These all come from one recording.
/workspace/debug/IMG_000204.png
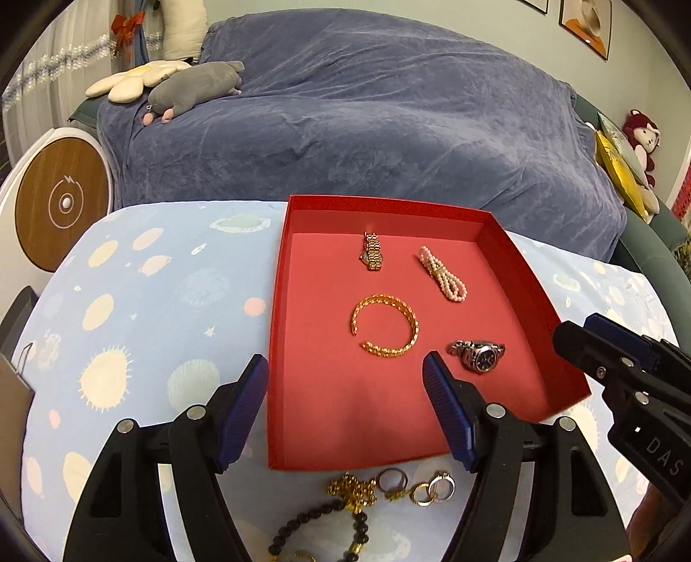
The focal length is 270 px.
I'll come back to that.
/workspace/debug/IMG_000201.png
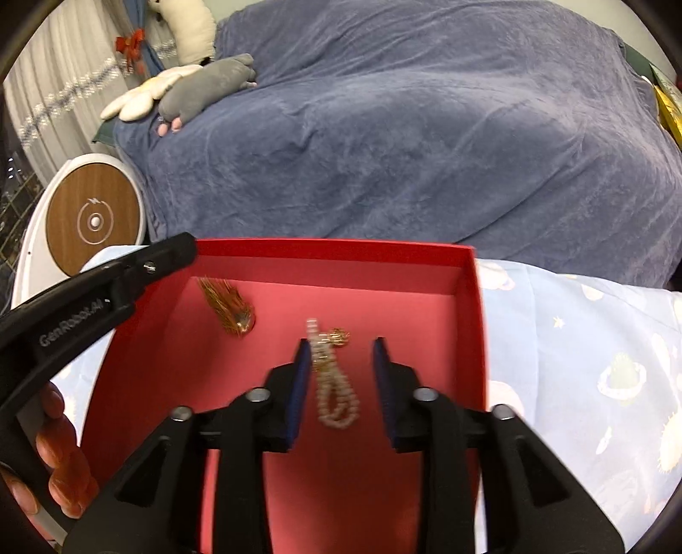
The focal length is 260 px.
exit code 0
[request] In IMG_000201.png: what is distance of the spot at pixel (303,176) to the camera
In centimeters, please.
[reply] 64.5
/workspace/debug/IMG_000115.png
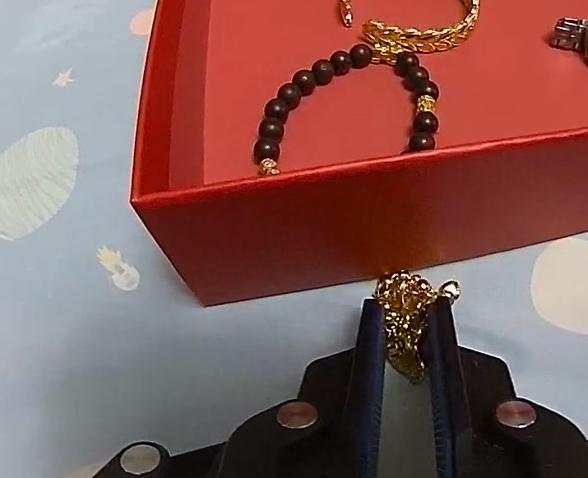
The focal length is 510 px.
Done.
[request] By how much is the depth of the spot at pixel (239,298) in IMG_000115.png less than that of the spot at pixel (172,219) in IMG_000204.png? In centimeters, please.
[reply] 16.3
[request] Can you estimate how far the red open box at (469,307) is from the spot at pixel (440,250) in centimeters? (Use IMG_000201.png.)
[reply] 3.8
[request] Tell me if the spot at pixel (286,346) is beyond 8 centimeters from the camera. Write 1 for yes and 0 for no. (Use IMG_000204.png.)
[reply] 1
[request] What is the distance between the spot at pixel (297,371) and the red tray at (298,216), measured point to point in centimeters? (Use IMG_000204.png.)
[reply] 16.1
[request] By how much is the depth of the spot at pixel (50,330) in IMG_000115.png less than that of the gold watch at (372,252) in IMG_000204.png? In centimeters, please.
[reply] 13.0
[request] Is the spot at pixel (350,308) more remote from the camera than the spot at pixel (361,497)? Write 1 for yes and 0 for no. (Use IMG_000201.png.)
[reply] 1
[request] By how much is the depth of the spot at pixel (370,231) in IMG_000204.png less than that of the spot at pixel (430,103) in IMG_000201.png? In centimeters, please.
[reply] 16.2
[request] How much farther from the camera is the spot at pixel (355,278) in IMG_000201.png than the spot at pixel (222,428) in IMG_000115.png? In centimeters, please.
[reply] 6.1
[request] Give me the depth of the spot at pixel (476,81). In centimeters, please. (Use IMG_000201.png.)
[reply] 48.9
